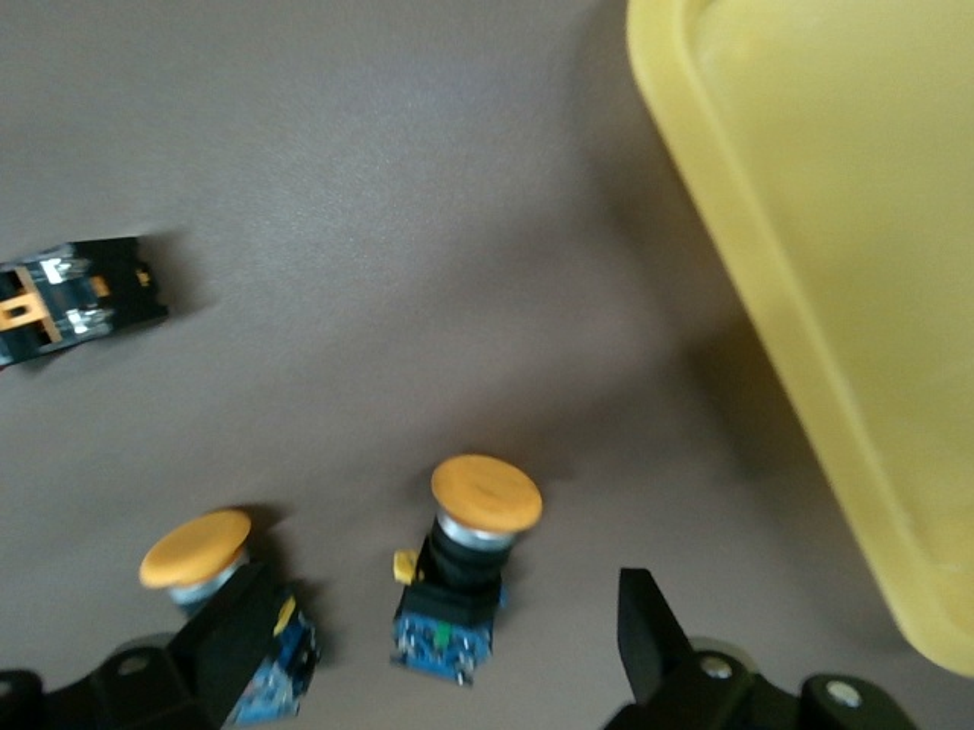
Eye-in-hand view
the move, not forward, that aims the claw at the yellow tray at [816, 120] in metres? right: 0.111, up: 0.133
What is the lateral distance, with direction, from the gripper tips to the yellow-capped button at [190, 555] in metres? left: 0.094
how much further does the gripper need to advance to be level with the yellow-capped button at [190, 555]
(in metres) 0.041
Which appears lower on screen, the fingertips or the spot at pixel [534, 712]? the spot at pixel [534, 712]
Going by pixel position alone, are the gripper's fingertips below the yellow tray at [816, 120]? yes
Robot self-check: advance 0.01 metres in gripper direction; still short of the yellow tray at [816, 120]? yes
